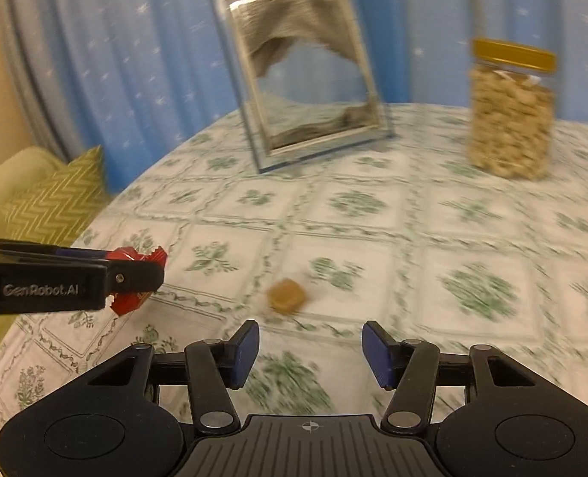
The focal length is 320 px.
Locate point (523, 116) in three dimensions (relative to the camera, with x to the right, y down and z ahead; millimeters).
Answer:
(214, -119, 230)

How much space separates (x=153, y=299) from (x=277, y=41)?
0.280 metres

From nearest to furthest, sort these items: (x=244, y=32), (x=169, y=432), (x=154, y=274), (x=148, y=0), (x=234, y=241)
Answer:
(x=169, y=432) < (x=154, y=274) < (x=234, y=241) < (x=244, y=32) < (x=148, y=0)

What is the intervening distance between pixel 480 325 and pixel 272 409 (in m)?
0.125

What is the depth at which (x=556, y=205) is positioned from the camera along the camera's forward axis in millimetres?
218

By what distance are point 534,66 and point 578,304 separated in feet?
0.706

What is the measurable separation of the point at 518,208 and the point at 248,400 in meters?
0.256

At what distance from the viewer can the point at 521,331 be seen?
0.145 m

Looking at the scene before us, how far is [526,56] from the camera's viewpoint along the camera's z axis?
0.200 metres

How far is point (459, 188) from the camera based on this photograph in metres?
0.265

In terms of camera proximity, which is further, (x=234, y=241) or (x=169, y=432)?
(x=234, y=241)

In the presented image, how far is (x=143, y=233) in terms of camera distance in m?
0.308

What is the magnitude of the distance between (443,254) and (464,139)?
0.230 meters

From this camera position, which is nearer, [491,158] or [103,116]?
[491,158]

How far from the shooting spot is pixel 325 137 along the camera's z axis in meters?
0.341

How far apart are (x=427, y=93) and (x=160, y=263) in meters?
0.523

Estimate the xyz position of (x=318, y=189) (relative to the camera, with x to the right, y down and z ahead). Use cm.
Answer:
(2.3, -4.6, 30.4)

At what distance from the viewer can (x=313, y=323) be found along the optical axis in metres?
0.185

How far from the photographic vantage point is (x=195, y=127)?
772 mm

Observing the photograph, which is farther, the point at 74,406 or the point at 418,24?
the point at 418,24

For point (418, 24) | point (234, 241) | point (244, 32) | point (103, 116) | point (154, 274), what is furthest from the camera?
point (103, 116)

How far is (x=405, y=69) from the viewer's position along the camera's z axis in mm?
515

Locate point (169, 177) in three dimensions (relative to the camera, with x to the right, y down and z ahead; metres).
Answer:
(-0.170, -0.084, 0.409)
